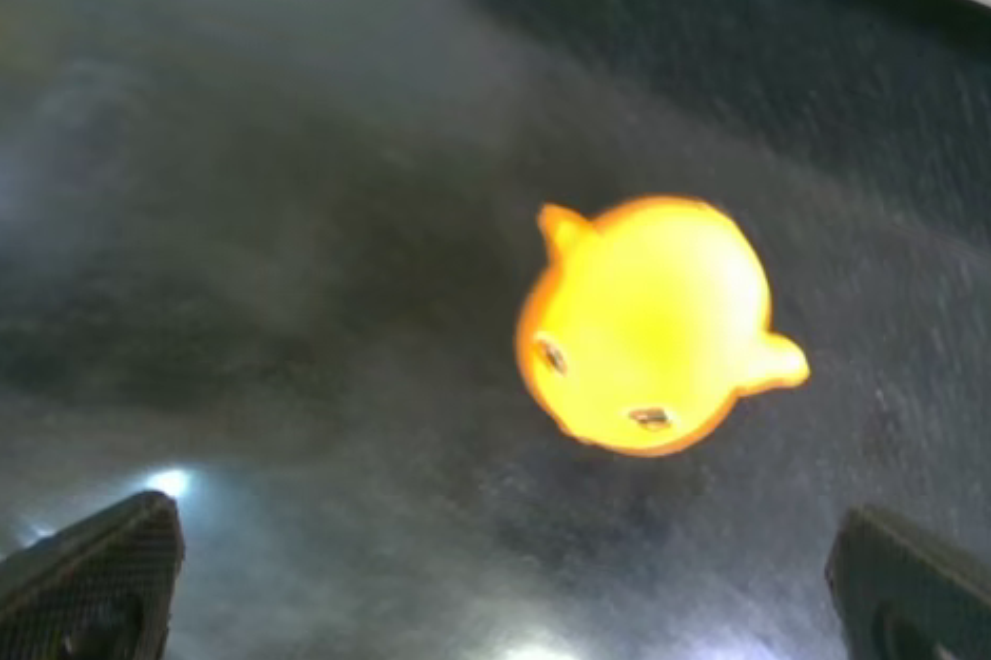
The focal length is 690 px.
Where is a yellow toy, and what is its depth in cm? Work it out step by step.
Location: (650, 344)
Opposite edges: (520, 371), (757, 259)
Apparent size = √((757 - 520)² + (371 - 259)²) = 262 px
Real size ≈ 6.1 cm
Distance = focal length × real size / apparent size = 690 × 6.1 / 262 = 16.1 cm
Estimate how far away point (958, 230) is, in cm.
27.9
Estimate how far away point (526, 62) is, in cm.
32.3
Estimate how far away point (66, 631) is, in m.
0.08
